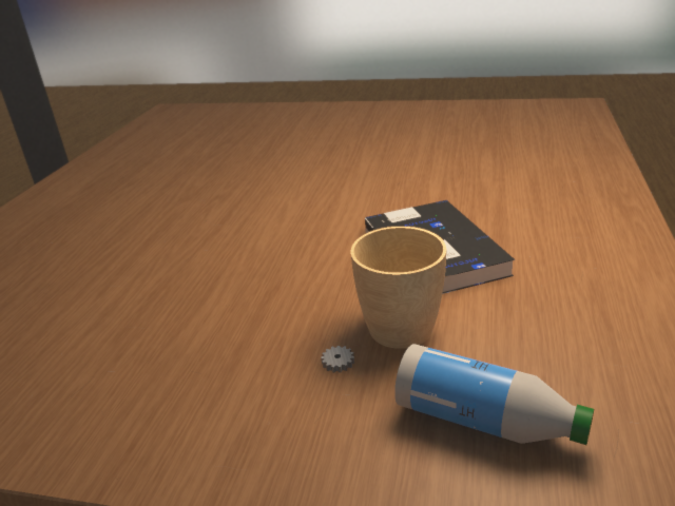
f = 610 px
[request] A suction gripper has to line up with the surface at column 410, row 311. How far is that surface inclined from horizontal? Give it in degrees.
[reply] 83
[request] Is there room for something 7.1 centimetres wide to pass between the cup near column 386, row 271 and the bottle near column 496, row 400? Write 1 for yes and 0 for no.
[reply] 0
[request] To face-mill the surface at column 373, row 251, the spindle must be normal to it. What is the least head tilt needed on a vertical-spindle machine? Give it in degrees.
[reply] 87
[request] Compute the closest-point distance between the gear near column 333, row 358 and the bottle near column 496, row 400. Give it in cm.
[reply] 6.9
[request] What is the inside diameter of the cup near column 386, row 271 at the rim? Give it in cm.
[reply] 9.1
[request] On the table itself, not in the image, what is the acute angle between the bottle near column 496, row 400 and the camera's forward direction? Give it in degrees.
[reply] 59
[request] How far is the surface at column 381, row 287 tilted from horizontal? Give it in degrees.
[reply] 87
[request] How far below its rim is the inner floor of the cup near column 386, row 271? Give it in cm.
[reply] 9.6
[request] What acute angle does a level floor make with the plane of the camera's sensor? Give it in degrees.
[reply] 60
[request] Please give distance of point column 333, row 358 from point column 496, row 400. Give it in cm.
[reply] 18.3
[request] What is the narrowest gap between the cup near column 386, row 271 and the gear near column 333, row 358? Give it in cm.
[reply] 3.1
